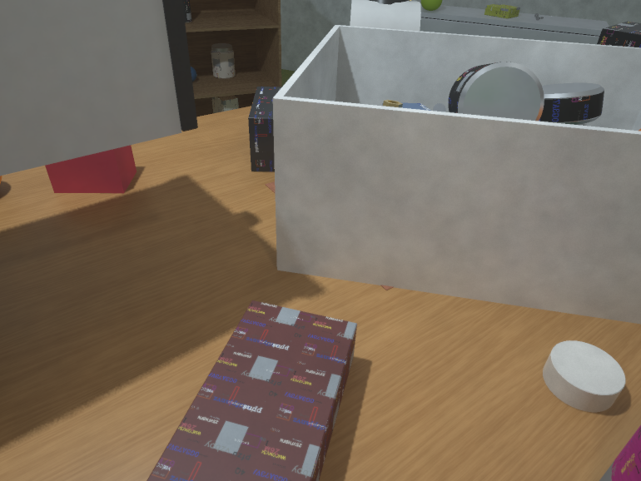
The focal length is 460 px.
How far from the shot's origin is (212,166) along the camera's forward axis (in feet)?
2.08

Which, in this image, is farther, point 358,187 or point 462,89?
point 462,89

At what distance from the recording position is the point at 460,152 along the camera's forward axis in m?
0.35

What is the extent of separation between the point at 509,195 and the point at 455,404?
16.5 cm

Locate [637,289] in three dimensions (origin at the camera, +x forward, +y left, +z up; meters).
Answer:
(0.392, -0.268, -0.041)

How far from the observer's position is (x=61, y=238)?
1.593 feet

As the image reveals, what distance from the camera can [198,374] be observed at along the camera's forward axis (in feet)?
1.15

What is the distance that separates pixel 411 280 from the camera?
0.43 m

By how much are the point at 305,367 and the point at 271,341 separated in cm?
3.3

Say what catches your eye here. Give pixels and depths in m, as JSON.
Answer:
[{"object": "cylinder", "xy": [583, 376], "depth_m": 0.335}, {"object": "can", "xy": [572, 103], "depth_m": 0.498}]

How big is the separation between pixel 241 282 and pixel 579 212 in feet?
0.96

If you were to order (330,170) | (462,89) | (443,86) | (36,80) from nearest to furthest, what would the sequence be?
(36,80), (330,170), (462,89), (443,86)

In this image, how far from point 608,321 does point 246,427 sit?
333 mm

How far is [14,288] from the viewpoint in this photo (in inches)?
16.56

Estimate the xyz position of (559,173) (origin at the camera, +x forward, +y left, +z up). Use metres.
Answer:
(0.348, -0.179, 0.050)

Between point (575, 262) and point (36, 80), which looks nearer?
point (36, 80)

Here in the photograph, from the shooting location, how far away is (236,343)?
1.067 ft

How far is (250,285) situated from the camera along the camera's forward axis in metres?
0.44
